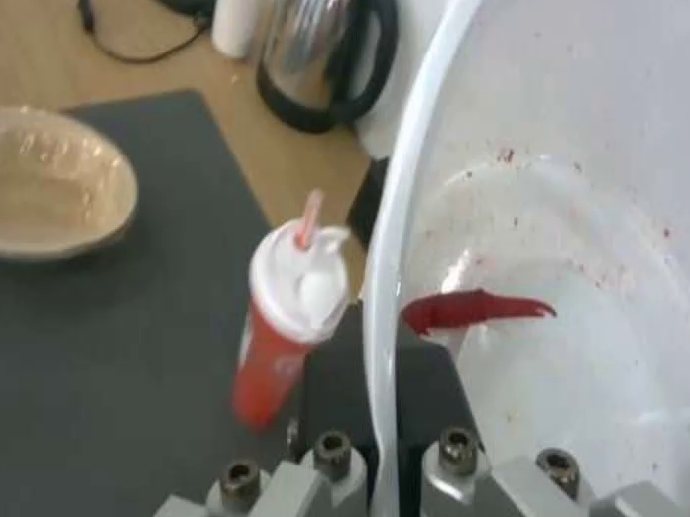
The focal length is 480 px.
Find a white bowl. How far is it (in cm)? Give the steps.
Position in the image: (7, 182)
Endpoints: (14, 108), (14, 259)
Size in the image = 259 - 108 = 151 px
Real size ≈ 15.3 cm
Depth = focal length * real size / size in the image = 480 * 15.3 / 151 = 48.6 cm
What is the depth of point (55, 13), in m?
0.71
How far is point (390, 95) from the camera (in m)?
0.80
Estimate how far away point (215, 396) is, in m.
0.55
